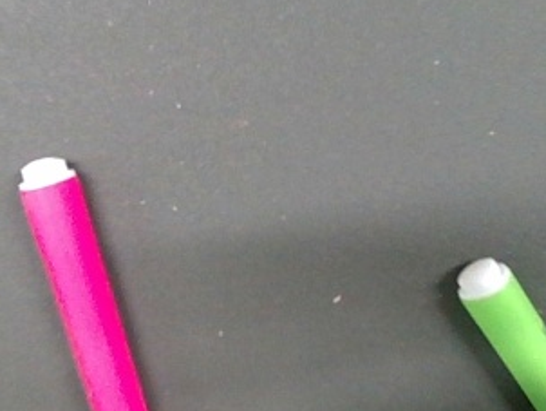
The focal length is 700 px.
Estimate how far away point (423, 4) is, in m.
0.18
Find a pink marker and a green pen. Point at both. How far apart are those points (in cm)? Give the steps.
Pink marker: at (53, 200), depth ≈ 18.1 cm
Green pen: at (492, 294), depth ≈ 19.0 cm
Gap in the image plane ≈ 12.0 cm
Depth gap = 19.0 - 18.1 = 0.9 cm
Distance = sqrt(gap in the image plane^2 + depth gap^2) = sqrt(12.0^2 + 0.9^2) = 12.0 cm
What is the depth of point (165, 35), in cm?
18.5
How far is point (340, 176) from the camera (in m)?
0.19
